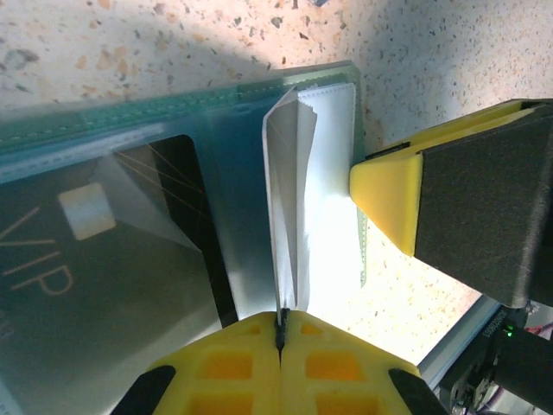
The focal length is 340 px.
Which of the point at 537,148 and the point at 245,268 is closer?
the point at 537,148

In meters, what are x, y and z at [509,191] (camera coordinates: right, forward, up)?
(0.065, 0.093, 0.004)

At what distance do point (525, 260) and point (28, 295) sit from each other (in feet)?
0.439

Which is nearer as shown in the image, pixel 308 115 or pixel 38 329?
pixel 38 329

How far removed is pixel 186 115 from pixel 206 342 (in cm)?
6.1

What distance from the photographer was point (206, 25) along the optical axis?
0.093 m

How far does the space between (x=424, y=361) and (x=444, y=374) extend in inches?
2.26

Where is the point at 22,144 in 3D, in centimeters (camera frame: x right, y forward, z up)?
(-5.6, 7.3, 1.4)

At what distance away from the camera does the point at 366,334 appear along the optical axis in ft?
0.620

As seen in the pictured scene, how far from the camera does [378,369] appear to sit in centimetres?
6.1

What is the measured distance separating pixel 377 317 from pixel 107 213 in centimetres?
15.9

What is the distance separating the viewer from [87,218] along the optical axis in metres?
0.086

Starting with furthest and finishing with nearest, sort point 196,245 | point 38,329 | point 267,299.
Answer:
point 267,299
point 196,245
point 38,329

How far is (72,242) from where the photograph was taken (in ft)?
0.277

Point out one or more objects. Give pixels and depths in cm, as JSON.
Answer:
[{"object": "dark credit card", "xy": [52, 286], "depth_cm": 8.4}]

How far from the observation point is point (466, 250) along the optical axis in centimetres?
10.5

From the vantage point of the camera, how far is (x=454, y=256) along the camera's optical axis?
10.8 centimetres

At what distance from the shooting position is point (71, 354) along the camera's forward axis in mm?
90
